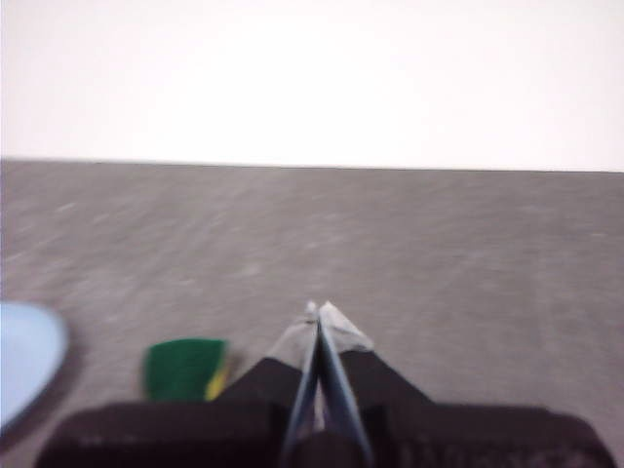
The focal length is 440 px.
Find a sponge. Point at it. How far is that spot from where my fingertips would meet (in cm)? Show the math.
Where the fingertips would meet: at (319, 317), depth ≈ 13.4 cm
Sponge: at (182, 370), depth ≈ 35.0 cm
Ahead = object depth − fingertip depth = 35.0 − 13.4 = 21.6 cm
Right of the fingertips ≈ -10.8 cm
Down from the fingertips ≈ 8.3 cm
Straight-line distance = √(ahead² + right² + down²) = √(21.6² + (-10.8)² + 8.3²) = 25.5 cm
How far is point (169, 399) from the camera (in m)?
0.328
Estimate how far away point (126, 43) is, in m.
0.751
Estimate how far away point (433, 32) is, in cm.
67.9
